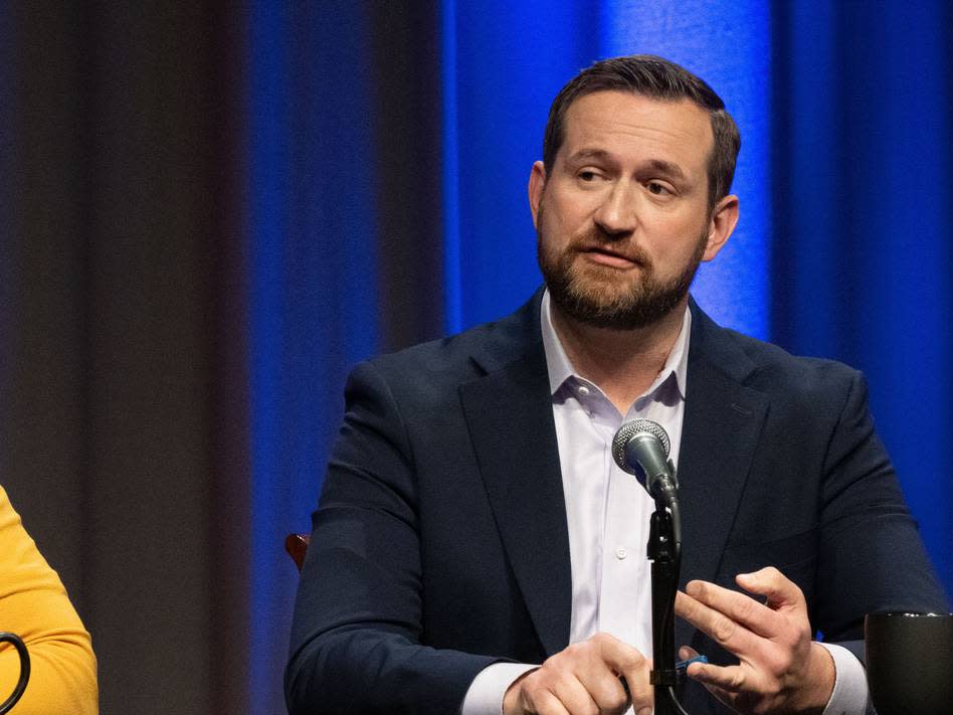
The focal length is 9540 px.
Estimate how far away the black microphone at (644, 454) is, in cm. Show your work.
Edge pixels: (654, 421), (655, 499)
Real size across the view ≈ 6.9 cm
Size in pixels = √((655 - 654)² + (499 - 421)²) = 78 px
Depth = focal length × real size / size in pixels = 9540 × 6.9 / 78 = 843.9 cm
